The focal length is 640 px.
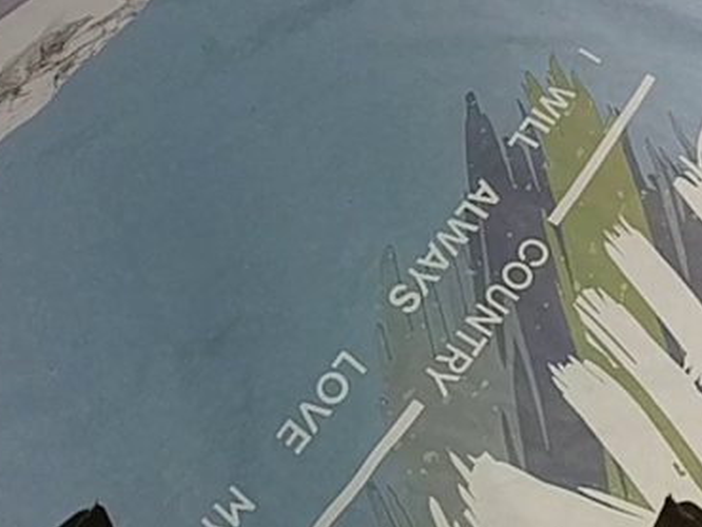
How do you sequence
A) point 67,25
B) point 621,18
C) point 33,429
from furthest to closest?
point 67,25
point 621,18
point 33,429

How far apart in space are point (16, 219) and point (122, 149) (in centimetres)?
6.9

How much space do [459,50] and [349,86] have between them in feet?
0.187

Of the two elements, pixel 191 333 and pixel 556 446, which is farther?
pixel 191 333

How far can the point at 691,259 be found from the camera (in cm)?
23.8

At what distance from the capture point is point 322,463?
0.234 meters

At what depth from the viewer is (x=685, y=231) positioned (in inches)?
9.58

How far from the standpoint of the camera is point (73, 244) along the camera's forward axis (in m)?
0.292

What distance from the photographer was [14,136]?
12.89 inches

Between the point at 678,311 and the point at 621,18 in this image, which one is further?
the point at 621,18

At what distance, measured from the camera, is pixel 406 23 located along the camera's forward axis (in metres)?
0.311

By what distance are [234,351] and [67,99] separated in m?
0.185

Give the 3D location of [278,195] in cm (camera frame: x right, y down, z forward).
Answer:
(-3.2, -3.0, 28.3)

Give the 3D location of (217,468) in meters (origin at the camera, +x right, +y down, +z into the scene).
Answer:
(-0.052, 0.080, 0.240)

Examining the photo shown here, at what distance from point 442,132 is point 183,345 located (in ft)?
0.480

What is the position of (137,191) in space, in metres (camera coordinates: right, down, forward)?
(-0.103, -0.034, 0.298)

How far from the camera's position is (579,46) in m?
0.289

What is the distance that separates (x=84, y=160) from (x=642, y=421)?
286 millimetres

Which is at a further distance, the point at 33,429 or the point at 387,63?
the point at 387,63

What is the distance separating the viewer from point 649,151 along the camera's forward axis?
0.854ft

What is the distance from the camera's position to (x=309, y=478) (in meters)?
0.233

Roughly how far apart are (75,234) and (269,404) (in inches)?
5.19

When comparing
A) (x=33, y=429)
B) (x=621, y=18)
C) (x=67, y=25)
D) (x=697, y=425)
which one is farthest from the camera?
(x=67, y=25)
